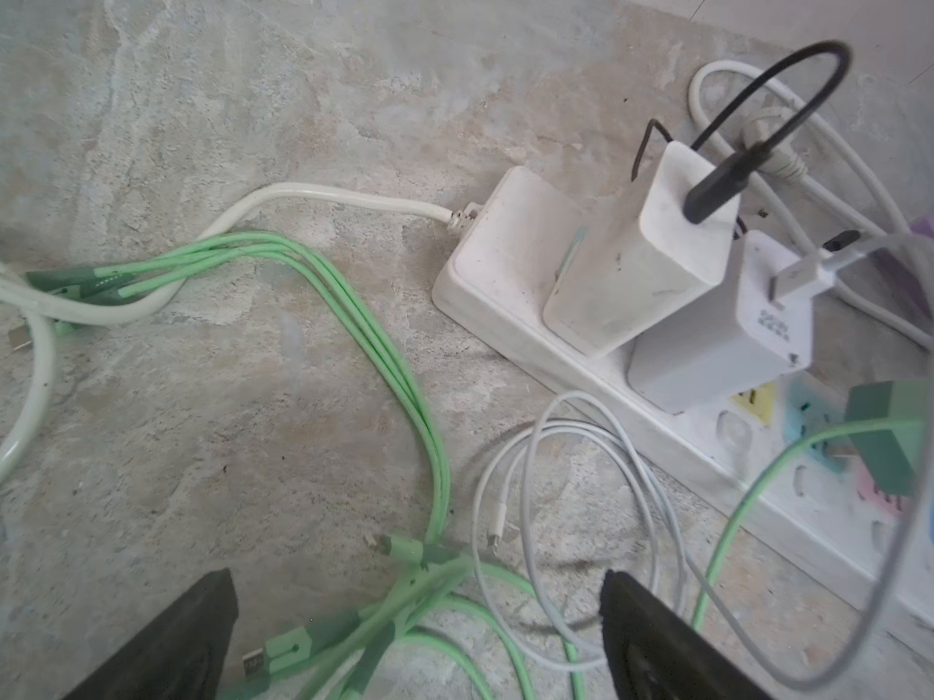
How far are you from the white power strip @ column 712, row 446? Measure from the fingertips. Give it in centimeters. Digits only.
16

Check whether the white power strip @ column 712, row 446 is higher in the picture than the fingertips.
yes

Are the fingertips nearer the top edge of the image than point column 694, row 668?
yes

